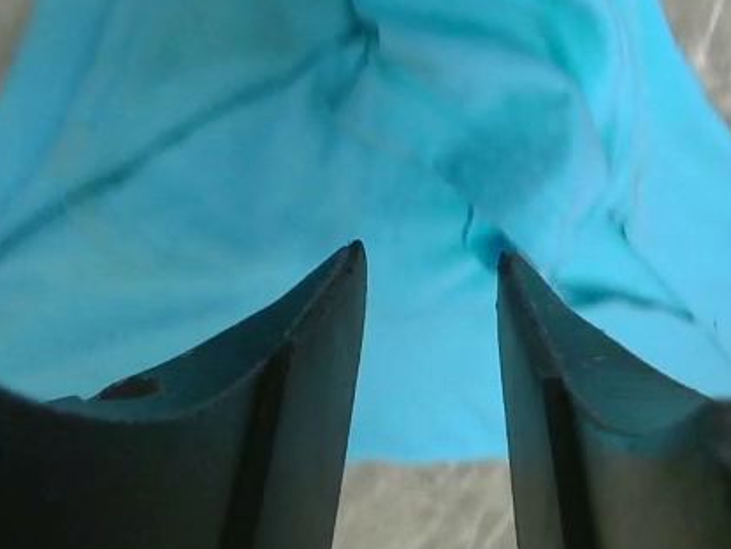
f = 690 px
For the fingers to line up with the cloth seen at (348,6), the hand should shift three centimetres left.
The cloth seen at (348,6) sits twenty centimetres from the camera.
